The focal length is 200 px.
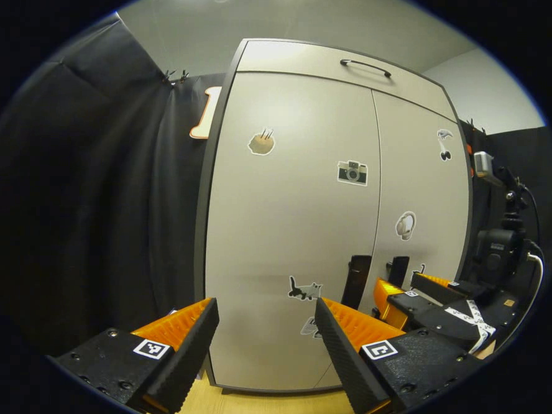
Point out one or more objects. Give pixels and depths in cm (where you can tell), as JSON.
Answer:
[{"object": "tall pale-grey double-door shoe cabinet", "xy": [331, 223], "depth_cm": 27.6}, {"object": "wooden floor", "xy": [268, 409]}]

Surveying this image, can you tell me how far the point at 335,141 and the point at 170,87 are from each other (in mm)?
987

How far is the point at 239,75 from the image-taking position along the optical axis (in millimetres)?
283

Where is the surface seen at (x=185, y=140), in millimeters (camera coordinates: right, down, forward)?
(-382, -329, 743)

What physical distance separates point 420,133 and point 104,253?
94.5 cm

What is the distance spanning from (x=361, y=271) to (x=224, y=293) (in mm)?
203

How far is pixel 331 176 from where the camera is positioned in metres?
0.278

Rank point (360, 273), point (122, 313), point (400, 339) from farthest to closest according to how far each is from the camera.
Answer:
point (122, 313), point (360, 273), point (400, 339)

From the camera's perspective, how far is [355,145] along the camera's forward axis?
0.280 meters

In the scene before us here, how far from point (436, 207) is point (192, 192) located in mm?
772

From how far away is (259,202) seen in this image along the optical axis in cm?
27.4

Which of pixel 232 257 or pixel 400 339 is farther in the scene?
pixel 232 257

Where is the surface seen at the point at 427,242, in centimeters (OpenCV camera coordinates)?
(27.2, 6.9, 27.5)

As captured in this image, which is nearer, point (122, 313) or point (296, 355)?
point (296, 355)

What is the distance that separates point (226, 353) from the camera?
269 millimetres

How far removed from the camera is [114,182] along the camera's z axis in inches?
20.53

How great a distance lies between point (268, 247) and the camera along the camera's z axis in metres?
0.273

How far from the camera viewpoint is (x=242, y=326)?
0.270 meters
